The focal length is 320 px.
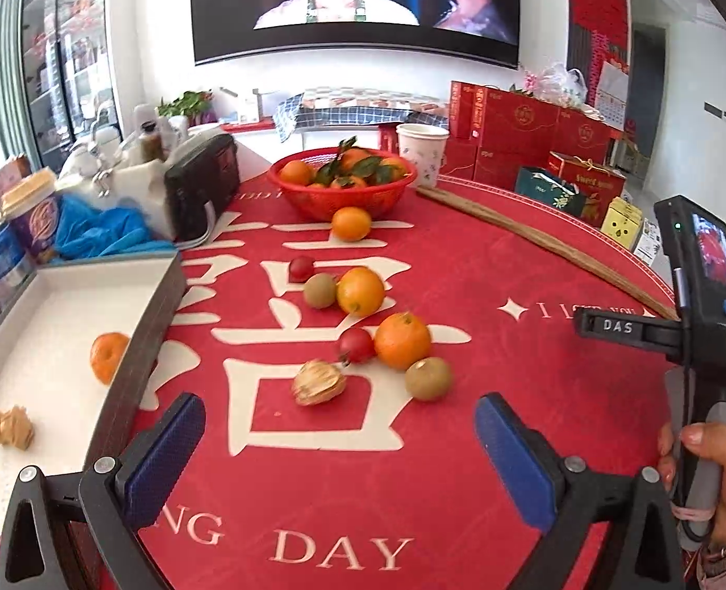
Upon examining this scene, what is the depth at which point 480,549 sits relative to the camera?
11.2 centimetres

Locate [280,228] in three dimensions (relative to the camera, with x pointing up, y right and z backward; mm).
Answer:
(72, -87, -330)

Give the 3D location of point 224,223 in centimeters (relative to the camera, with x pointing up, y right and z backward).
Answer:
(8.4, -15.9, -34.0)

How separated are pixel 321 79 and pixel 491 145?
1.001m

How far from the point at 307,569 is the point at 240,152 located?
19.25 inches

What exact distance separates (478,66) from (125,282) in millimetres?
1989

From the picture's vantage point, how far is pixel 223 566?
9.9 centimetres

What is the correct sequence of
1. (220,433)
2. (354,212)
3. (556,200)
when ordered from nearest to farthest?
(220,433) → (354,212) → (556,200)

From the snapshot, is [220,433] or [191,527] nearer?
[191,527]

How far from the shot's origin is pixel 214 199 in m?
0.324

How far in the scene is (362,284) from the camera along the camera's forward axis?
0.215 metres

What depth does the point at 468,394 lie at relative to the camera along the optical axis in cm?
18.4

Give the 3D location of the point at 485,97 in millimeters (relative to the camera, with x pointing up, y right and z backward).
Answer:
(837, 537, -1100)

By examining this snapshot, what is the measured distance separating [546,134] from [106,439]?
1.677 meters

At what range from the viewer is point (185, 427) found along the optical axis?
8.6 cm

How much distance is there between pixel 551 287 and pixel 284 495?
279 mm

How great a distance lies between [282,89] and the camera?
1518mm

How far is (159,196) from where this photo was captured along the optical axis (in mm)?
268

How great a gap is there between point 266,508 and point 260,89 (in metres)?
1.960

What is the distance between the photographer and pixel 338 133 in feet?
4.738

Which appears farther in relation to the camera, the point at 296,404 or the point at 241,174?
the point at 241,174

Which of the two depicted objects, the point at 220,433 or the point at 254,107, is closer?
the point at 220,433

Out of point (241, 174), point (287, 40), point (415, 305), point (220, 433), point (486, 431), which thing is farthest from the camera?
point (287, 40)
